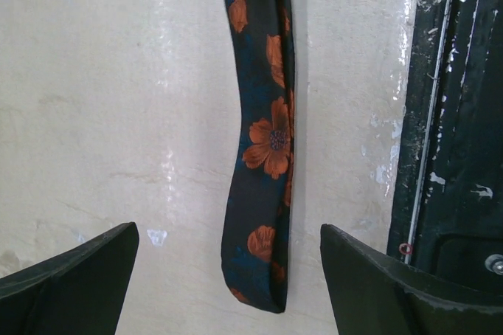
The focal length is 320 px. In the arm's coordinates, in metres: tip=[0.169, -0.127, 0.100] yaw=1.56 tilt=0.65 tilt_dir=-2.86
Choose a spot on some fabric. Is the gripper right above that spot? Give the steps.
Fabric: at (256, 232)
Spot straight below the gripper: (254, 192)
Offset right in the image ≈ 0.002 m
Offset up in the image ≈ -0.027 m
Image right, in the arm's axes = (cos(yaw), sin(yaw)) = (cos(1.56), sin(1.56)) = (0.011, 1.000)
Image up, in the arm's axes = (-sin(yaw), cos(yaw)) = (-1.000, 0.011)
Move = offset right · image right + offset up · image up = 0.002 · (0.011, 1.000) + (-0.027) · (-1.000, 0.011) = (0.027, 0.002) m
Target = tip + move = (0.169, -0.127) + (0.027, 0.002) = (0.196, -0.125) m
Distance to move = √(0.027² + 0.002²) = 0.027 m
Lined up (within 0.02 m)? 0.027 ≥ 0.02, so no
